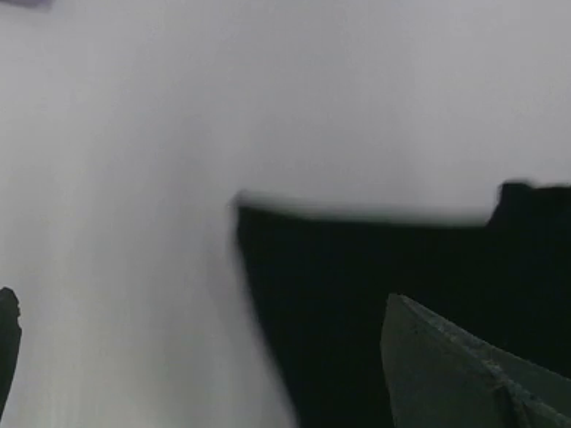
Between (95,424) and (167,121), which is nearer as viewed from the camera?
(95,424)

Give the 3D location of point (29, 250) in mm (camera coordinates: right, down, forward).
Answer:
(-133, 19, 313)

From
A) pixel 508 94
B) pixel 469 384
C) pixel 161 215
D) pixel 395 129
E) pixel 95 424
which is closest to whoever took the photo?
pixel 469 384

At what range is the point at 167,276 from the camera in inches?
13.35

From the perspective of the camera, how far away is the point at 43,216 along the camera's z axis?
1.054 feet

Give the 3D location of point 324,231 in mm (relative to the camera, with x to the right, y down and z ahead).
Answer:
(21, 10, 370)

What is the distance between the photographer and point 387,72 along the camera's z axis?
0.447 meters

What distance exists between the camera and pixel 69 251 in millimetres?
321

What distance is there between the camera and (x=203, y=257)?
13.83 inches

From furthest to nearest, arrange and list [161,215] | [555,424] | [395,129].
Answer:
[395,129] > [161,215] > [555,424]

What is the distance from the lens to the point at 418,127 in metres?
0.443

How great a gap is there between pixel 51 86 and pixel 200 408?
196mm

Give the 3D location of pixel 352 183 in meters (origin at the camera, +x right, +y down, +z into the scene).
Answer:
(0.040, -0.019, 0.407)

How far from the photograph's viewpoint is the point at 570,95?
1.686 feet

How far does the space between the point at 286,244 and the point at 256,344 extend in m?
0.059

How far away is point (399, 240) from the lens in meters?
0.372

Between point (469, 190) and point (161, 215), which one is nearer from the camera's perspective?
point (161, 215)

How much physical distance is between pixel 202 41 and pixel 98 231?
14.2 centimetres

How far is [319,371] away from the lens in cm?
33.5

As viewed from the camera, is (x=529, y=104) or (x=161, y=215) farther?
(x=529, y=104)

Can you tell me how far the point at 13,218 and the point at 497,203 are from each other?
29.8 cm

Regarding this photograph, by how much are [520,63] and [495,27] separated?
34mm

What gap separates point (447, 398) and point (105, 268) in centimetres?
24.6
